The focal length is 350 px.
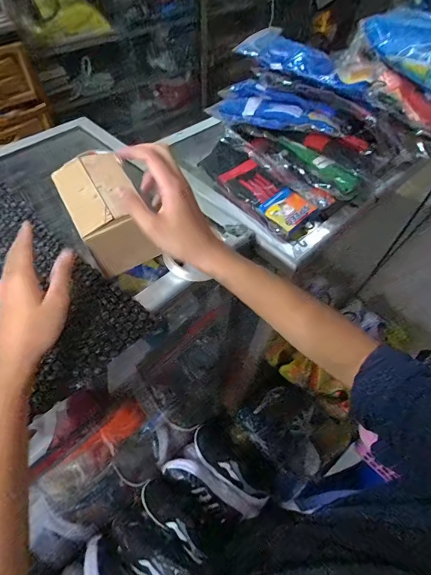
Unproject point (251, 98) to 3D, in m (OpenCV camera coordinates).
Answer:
(0.066, -0.346, 0.645)

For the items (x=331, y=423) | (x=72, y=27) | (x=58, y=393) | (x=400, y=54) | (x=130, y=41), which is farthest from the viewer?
(x=130, y=41)

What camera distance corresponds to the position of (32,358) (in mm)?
315

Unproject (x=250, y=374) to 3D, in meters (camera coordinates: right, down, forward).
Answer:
(0.112, 0.279, 1.127)

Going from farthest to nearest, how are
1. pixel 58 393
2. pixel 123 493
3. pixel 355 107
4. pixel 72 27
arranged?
pixel 72 27
pixel 123 493
pixel 355 107
pixel 58 393

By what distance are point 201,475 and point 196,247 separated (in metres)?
0.84

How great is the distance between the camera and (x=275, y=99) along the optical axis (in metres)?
0.62

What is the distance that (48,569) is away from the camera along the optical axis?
84.9cm

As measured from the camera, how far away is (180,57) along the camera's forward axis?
196.0 cm

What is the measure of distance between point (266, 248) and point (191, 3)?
75.52 inches

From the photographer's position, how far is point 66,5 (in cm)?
147.8

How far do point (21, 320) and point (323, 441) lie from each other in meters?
1.02

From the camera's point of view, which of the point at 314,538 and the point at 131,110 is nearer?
the point at 314,538

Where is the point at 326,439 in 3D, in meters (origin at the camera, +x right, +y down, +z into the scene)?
(0.340, 0.468, 1.084)

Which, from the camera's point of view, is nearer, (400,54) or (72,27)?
(400,54)

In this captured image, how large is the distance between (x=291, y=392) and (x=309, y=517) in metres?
0.33

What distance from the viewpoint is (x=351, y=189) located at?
57.6cm

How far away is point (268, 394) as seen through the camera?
3.671 ft

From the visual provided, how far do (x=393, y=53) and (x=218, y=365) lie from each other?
916mm

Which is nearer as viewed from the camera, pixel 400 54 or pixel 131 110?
pixel 400 54

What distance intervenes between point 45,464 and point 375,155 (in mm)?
686

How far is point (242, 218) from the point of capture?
1.839 ft

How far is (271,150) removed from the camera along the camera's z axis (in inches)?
24.66
